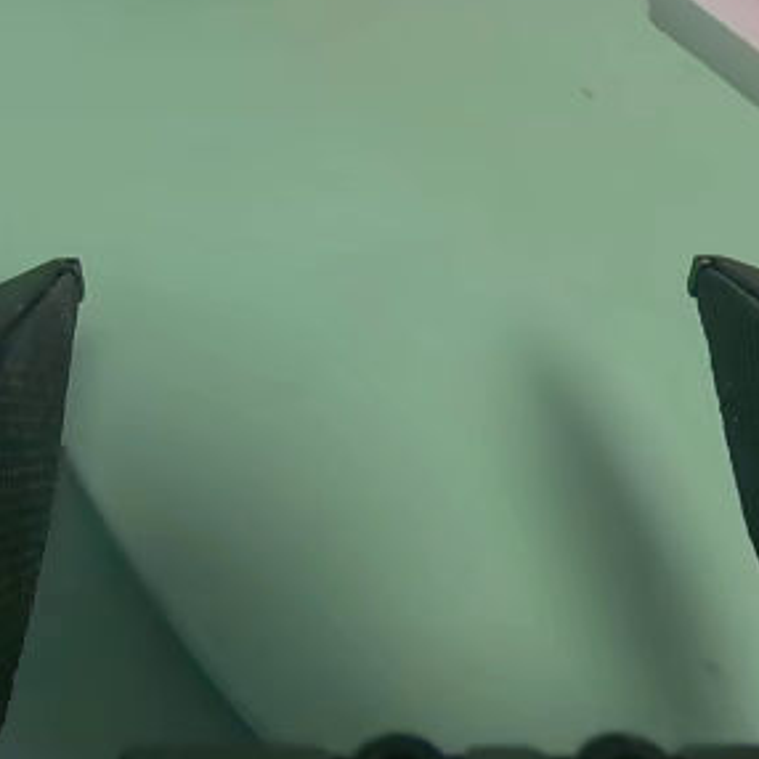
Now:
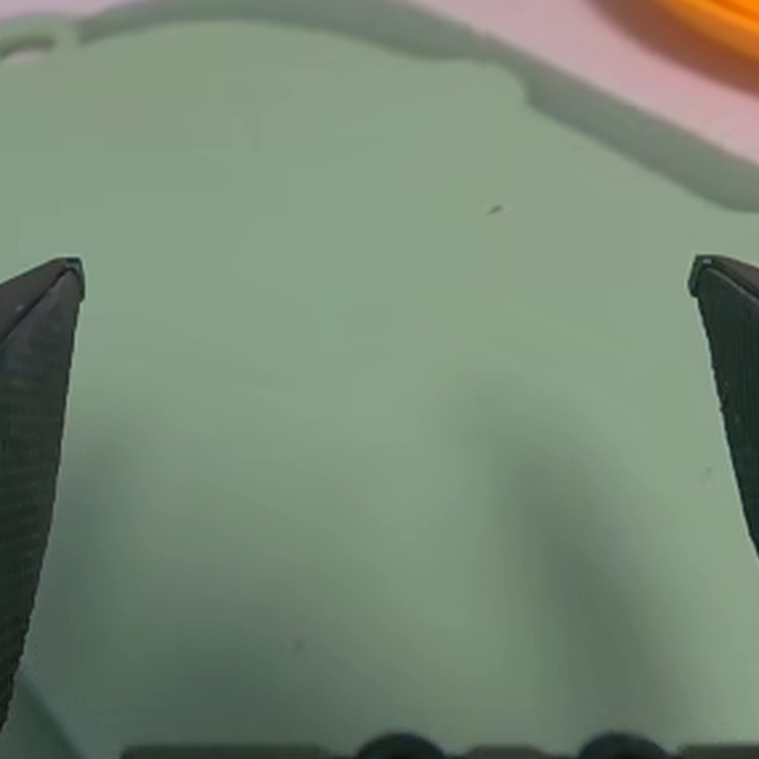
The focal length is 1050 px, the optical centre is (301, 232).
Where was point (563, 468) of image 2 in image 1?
[602, 325]
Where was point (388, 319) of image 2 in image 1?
[467, 159]
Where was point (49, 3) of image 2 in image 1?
out of view
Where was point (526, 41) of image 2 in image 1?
out of view
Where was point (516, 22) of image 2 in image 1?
out of view
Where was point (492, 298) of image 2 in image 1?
[571, 170]
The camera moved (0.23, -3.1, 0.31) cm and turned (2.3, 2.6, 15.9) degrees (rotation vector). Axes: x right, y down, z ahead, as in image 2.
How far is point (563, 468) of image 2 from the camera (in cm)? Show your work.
Match in image 1: (602, 325)
Lens distortion: small
Without the rotation = (602, 325) rotated by (-2.3, -2.6, -15.9) degrees = (572, 287)
Disparity in y = 287 - 468 = -181 px
Pixels from centre = 287 - 232 = 55 px
Depth = (focal length * move down - pixels from centre * move ahead) / disparity = (1050 * (-3.1) - 55 * 0.31) / (-181) = (-3255 - 17.05) / (-181) = -3272.05 / (-181) = 18.1 cm
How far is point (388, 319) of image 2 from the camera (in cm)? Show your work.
Match in image 1: (467, 159)
Lens distortion: small
Without the rotation = (467, 159) rotated by (-2.3, -2.6, -15.9) degrees = (398, 165)
Disparity in y = 165 - 319 = -154 px
Pixels from centre = 165 - 232 = -67 px
Depth = (focal length * move down - pixels from centre * move ahead) / disparity = (1050 * (-3.1) - (-67) * 0.31) / (-154) = (-3255 - (-20.77)) / (-154) = -3234.23 / (-154) = 21.0 cm
